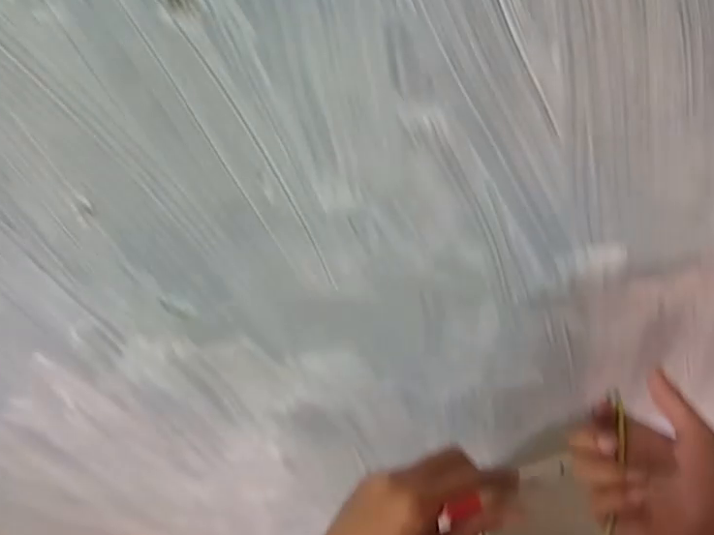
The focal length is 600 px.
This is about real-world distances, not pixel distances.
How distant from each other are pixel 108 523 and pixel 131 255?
0.88 meters

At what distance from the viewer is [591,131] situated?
0.36 metres

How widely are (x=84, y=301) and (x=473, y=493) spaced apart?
361 millimetres

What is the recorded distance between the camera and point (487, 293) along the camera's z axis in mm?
494

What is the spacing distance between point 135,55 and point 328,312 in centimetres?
27.4

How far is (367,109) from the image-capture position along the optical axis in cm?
35.1

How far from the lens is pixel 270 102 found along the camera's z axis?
34.4 centimetres

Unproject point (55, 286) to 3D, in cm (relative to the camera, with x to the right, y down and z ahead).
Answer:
(-26.1, 1.9, 47.1)

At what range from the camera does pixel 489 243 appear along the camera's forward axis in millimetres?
448

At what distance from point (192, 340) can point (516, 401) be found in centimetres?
36.2

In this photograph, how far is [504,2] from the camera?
294 mm

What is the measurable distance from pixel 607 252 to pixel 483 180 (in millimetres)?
143

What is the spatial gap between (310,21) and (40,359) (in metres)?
0.47

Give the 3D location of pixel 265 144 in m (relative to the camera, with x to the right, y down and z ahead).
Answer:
(-0.058, -0.077, 0.367)

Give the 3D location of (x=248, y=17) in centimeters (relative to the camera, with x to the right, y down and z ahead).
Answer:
(-5.8, -13.4, 29.7)

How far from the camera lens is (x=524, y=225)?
0.43 meters

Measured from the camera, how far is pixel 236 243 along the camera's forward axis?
437 millimetres

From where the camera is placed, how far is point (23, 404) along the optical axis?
0.65m
